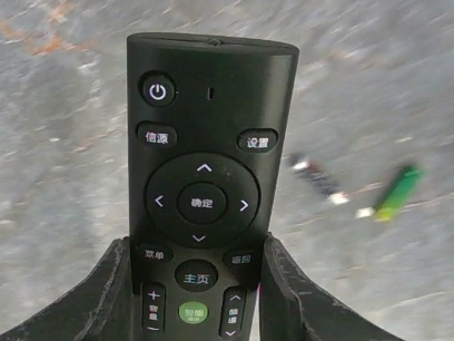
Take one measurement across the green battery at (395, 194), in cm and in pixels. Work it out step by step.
True span ≈ 4.4 cm
Opposite edges: (378, 221), (415, 167)
Span in pixels = √((415 − 378)² + (221 − 167)²) = 65 px
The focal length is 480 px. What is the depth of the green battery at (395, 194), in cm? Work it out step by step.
Distance = focal length × true span / span in pixels = 480 × 4.4 / 65 = 32.5 cm
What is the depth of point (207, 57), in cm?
11.0
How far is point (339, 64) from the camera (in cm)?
28.8
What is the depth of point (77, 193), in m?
0.247
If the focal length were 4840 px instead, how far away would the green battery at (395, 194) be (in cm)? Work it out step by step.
Distance = focal length × true span / span in pixels = 4840 × 4.4 / 65 = 327.6 cm
